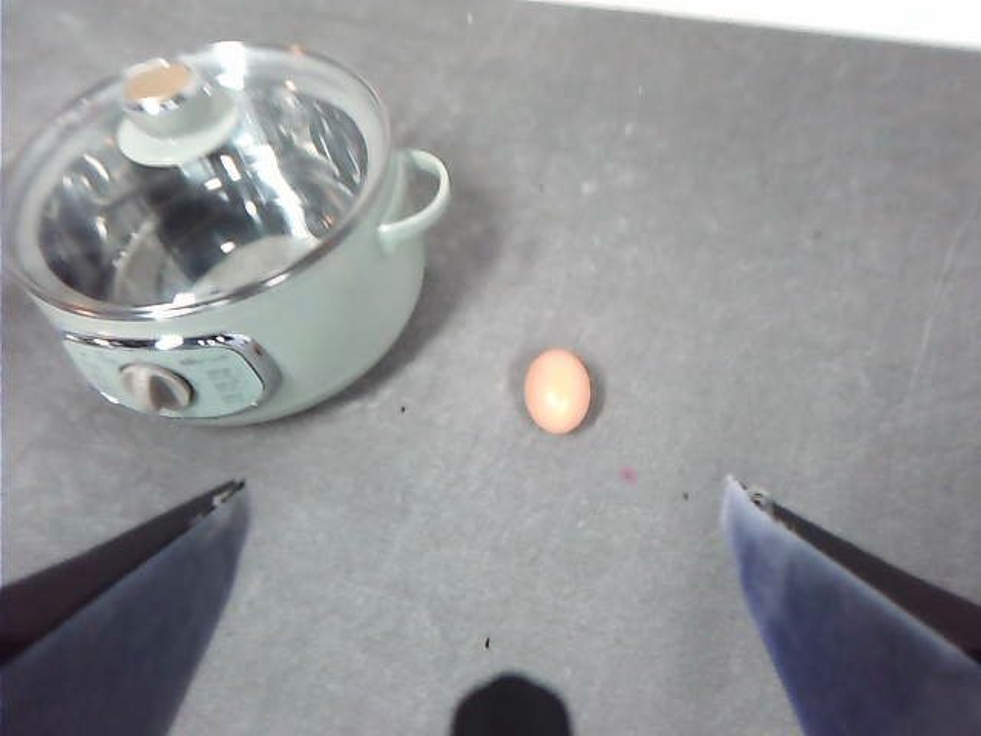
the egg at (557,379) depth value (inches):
17
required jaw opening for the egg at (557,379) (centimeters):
4
